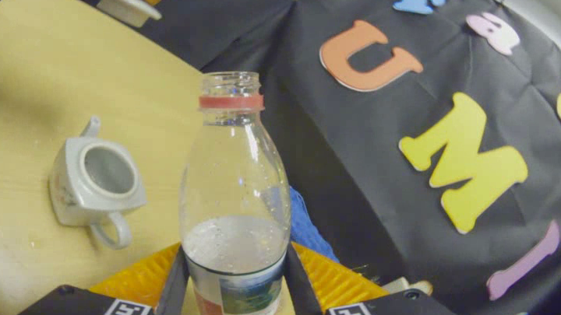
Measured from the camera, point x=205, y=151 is 10.6 centimeters away.
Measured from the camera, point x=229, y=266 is 10.6 centimeters away.
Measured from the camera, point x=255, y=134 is 11.0 centimeters away.
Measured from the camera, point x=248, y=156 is 10.8 centimeters away.
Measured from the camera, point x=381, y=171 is 66.9 centimeters away.
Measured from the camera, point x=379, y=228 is 62.2 centimeters away.
